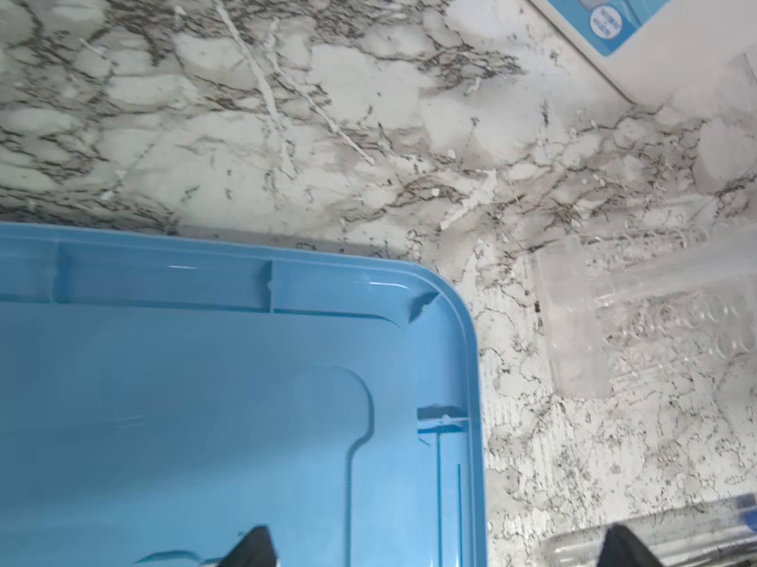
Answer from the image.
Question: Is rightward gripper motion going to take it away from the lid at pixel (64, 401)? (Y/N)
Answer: Y.

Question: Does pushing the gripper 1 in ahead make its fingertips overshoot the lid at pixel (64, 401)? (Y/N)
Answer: N.

